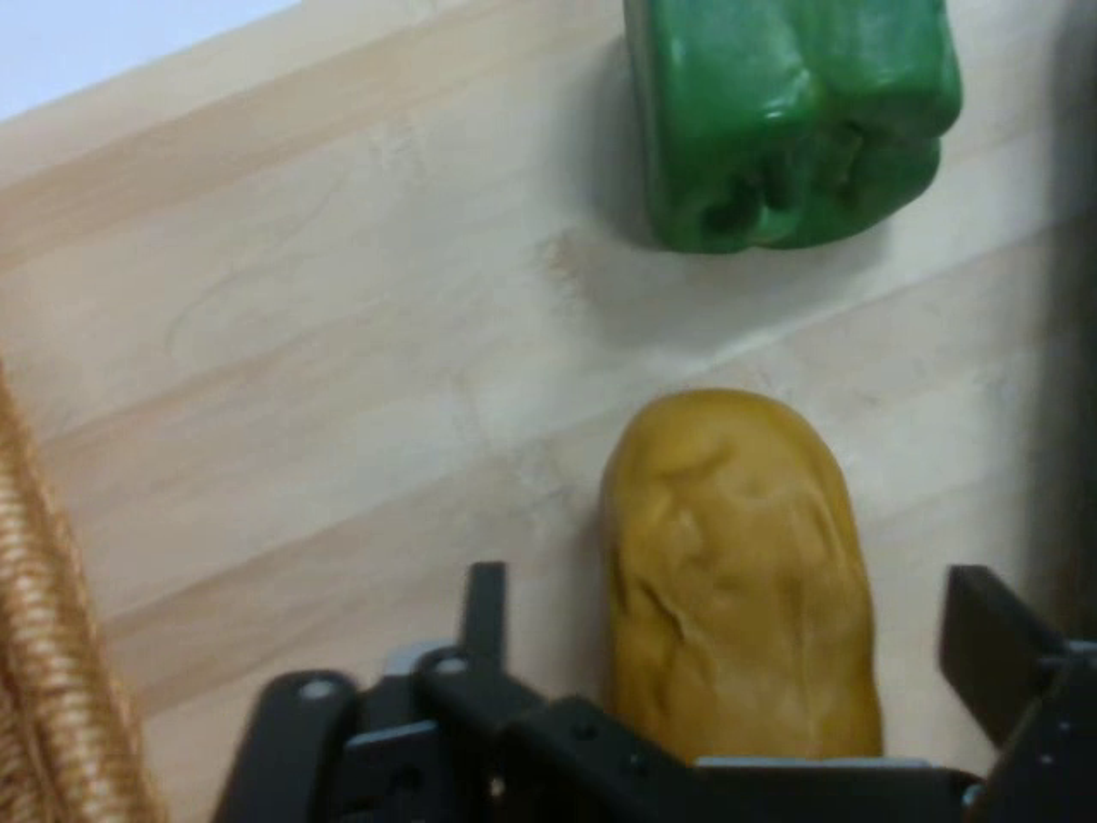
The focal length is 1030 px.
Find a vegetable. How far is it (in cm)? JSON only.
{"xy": [741, 604], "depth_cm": 18.3}
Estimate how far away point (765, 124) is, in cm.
20.5
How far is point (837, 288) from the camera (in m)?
0.255
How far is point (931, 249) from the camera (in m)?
0.257
